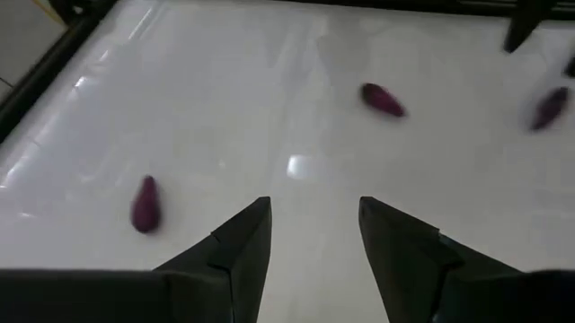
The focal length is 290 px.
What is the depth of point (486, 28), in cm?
39.4
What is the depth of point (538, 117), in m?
0.312
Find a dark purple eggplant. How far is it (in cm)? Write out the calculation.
Pixel: (146, 212)
Edge pixels: (132, 204), (159, 204)
Apparent size = 159 − 132 = 27 px
Physical size ≈ 2.4 cm
Depth = focal length × physical size ÷ apparent size = 290 × 2.4 ÷ 27 = 25.8 cm
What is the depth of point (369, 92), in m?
0.329
